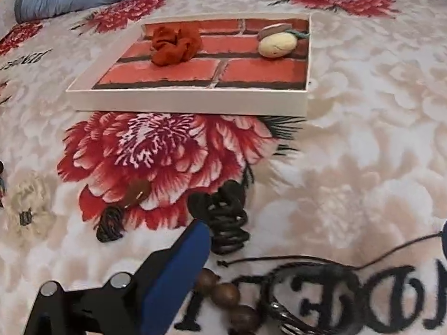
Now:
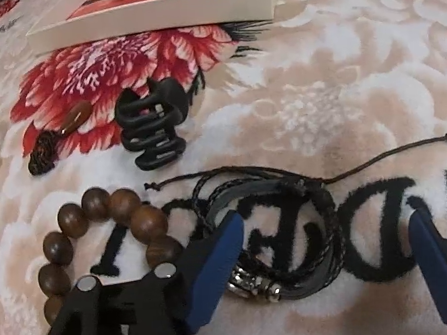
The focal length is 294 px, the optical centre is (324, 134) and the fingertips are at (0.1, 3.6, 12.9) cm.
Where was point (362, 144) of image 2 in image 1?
[379, 241]
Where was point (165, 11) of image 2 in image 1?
[210, 100]
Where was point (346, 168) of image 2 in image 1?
[368, 260]
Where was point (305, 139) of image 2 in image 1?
[339, 235]
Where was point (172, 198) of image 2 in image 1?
[239, 274]
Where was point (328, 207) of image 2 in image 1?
[355, 286]
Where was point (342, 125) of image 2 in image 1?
[365, 225]
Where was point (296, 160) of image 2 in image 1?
[332, 251]
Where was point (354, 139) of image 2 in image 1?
[373, 237]
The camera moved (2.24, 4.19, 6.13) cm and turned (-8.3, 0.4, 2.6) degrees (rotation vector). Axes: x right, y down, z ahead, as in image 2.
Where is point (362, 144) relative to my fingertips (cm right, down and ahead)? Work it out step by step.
In image 1: (379, 241)
Lens distortion: too large to triangulate
Estimated depth ≈ 15.7 cm
Right of the camera = (x − centre x) × depth / focal length = (362 − 324) × 15.7 / 294 = 2.0 cm
Down from the camera = (y − centre y) × depth / focal length = (144 − 134) × 15.7 / 294 = 0.5 cm
Offset = (right, down, depth) − fingertips = (2.0, 0.5, 15.7) − (0.1, 3.6, 12.9) = (1.9, -3.1, 2.8) cm
Between the fingers? no
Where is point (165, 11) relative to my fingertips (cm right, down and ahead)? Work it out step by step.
In image 1: (210, 100)
Lens distortion: too large to triangulate
Estimated depth ≈ 22.6 cm
Right of the camera ≈ -14.8 cm
Down from the camera ≈ -11.5 cm
Offset = (right, down, depth) − fingertips = (-14.8, -11.5, 22.6) − (0.1, 3.6, 12.9) = (-14.9, -15.1, 9.7) cm
Between the fingers? no
